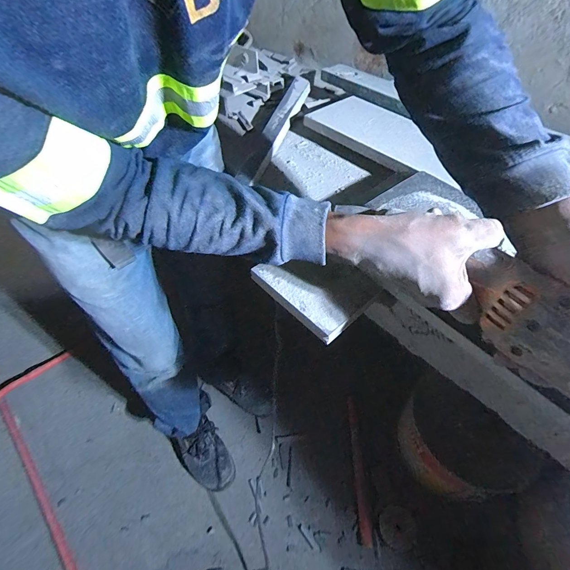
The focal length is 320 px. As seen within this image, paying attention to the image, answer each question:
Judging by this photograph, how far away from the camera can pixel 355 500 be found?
89.8 cm

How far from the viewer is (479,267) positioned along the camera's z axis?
0.869 ft

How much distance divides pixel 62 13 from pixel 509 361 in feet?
1.25

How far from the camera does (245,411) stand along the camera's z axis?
40.76 inches

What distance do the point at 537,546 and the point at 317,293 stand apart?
0.84m

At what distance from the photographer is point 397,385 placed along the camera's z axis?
1.02m

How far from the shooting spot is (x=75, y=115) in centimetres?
22.4

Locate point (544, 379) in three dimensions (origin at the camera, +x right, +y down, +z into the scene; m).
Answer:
(0.198, 0.072, 0.249)

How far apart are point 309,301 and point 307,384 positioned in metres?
0.80

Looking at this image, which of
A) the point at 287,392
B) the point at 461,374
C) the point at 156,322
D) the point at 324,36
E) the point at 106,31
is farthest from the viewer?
the point at 287,392

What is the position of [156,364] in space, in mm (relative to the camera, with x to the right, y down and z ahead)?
(-245, 151, 612)

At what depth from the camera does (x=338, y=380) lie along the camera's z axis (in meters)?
1.09

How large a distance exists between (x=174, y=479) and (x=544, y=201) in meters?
1.07

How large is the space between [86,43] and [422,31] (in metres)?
0.27

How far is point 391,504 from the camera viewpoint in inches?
34.51

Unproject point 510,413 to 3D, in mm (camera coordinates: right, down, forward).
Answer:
(278, 158, 402)

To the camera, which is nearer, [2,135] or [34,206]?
[2,135]

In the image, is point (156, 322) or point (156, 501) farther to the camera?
point (156, 501)

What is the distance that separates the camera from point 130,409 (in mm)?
1075

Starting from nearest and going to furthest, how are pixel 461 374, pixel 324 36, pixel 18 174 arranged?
1. pixel 18 174
2. pixel 461 374
3. pixel 324 36

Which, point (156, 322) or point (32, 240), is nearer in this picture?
point (32, 240)

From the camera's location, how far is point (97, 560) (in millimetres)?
809

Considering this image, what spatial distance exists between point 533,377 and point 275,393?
0.89 meters
